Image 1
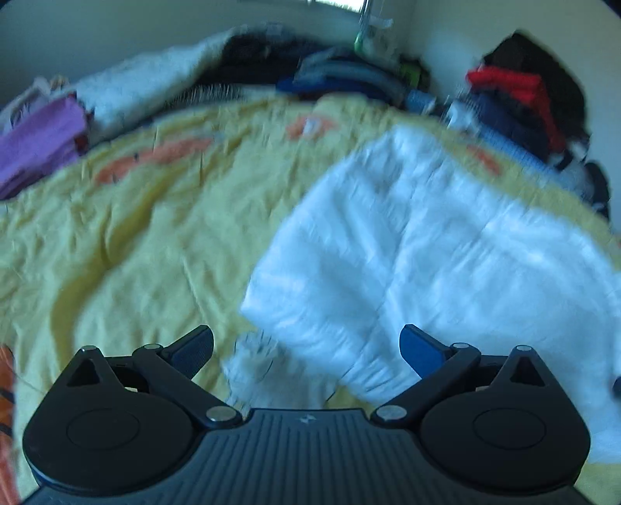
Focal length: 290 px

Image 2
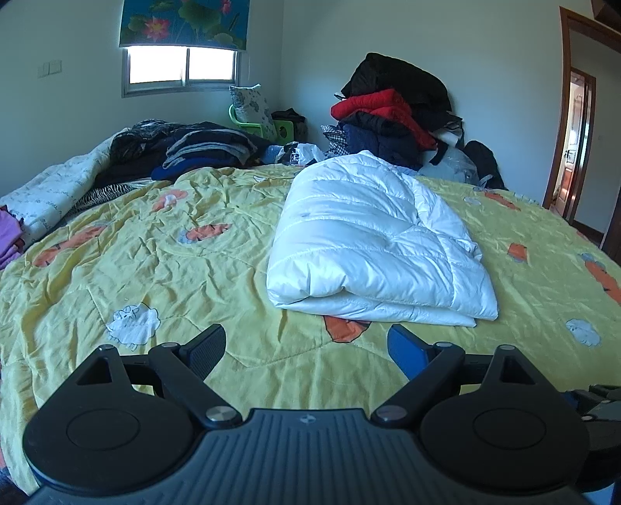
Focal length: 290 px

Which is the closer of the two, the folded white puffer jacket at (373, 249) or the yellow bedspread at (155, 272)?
the folded white puffer jacket
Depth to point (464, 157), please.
around 161.2 cm
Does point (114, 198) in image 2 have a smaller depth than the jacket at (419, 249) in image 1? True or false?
false
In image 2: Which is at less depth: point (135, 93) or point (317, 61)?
point (135, 93)
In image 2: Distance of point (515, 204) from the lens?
around 74.6 cm
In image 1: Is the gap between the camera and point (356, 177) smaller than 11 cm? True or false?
false
